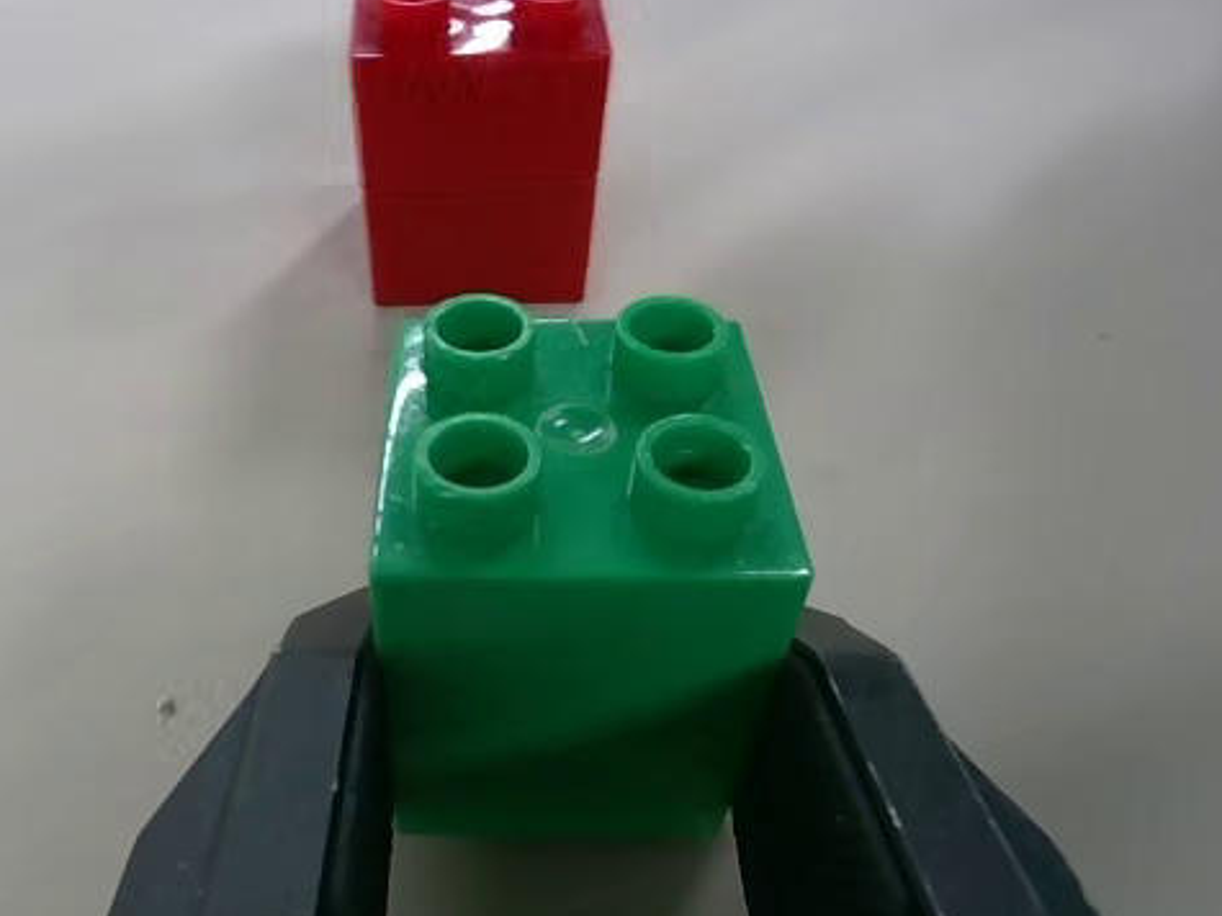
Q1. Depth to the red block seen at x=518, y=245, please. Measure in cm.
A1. 14.9

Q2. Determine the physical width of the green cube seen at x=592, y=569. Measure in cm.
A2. 3.2

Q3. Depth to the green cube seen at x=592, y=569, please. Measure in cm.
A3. 7.6

